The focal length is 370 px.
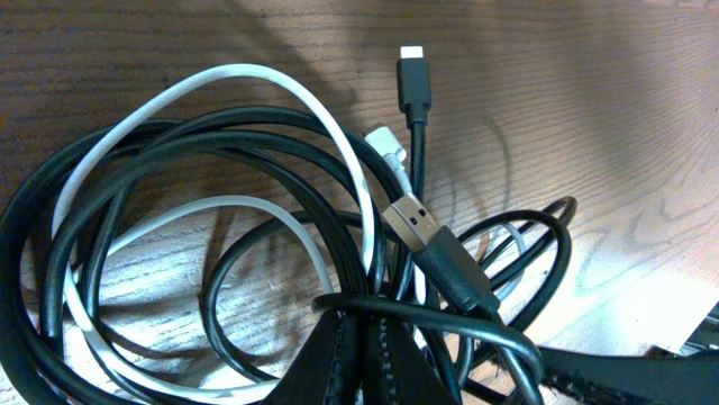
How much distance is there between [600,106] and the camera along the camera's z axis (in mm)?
266

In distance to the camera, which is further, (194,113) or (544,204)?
(544,204)

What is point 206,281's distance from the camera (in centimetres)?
12.5

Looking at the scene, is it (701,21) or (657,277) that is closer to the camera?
(701,21)

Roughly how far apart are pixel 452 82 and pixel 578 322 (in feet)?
0.830

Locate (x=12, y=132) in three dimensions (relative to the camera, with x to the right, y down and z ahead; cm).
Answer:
(-8.8, -1.8, 9.1)

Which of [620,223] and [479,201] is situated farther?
[620,223]

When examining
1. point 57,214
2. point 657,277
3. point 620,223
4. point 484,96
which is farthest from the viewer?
point 657,277

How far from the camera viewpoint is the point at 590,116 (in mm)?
259

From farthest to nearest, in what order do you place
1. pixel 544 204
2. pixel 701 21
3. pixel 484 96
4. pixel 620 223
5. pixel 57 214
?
1. pixel 701 21
2. pixel 620 223
3. pixel 544 204
4. pixel 484 96
5. pixel 57 214

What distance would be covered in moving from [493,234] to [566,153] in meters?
0.091

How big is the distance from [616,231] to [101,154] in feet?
1.233

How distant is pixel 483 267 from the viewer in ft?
0.676

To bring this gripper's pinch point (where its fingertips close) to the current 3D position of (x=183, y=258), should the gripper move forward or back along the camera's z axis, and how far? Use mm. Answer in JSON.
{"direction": "forward", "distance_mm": 24}

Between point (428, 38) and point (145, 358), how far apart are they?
166 millimetres

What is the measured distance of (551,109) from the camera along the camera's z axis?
0.229 meters

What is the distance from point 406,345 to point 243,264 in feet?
0.257

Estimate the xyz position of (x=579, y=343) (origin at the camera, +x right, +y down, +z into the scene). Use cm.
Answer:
(19.2, 12.4, 32.0)

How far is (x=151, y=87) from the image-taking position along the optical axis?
0.348 feet

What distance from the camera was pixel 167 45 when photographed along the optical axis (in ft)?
0.350

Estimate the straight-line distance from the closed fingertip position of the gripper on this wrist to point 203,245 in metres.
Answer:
0.062

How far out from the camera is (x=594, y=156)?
27.5 cm

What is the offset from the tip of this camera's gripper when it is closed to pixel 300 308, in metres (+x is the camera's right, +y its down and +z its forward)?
(-0.024, 0.009, 0.053)

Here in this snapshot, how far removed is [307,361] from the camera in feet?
0.213

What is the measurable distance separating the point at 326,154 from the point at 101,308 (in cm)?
8.2

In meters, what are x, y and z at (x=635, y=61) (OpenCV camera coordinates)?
(0.217, -0.113, 0.287)

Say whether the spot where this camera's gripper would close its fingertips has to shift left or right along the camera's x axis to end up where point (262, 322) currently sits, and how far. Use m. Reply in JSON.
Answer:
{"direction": "left", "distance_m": 0.037}
